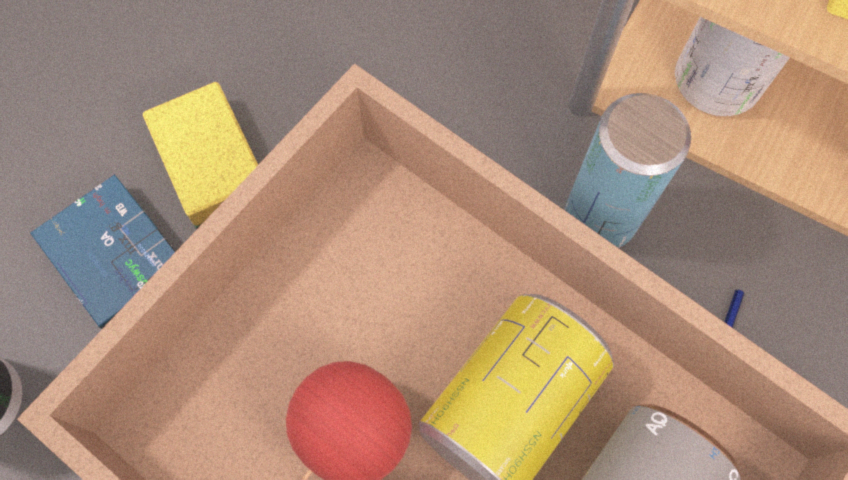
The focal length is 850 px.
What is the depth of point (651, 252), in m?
0.60
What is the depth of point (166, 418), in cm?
55.8
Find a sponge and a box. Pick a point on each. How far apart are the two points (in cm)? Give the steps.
Sponge: pixel (201, 149), depth ≈ 59.8 cm
Box: pixel (104, 248), depth ≈ 57.7 cm
Gap in the image plane ≈ 9.2 cm
Depth gap = 59.8 - 57.7 = 2.1 cm
Distance = √(gap in the image plane² + depth gap²) = √(9.2² + 2.1²) = 9.4 cm
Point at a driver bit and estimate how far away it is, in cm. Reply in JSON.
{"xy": [734, 308], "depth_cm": 58.3}
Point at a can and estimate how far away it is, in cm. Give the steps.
Position in the image: (518, 392)
Edges: (471, 356), (566, 430)
Apparent span = √((566 - 471)² + (430 - 356)²) = 120 px
True span ≈ 7.1 cm
Distance = focal length × true span / apparent span = 850 × 7.1 / 120 = 50.3 cm
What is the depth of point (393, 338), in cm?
57.8
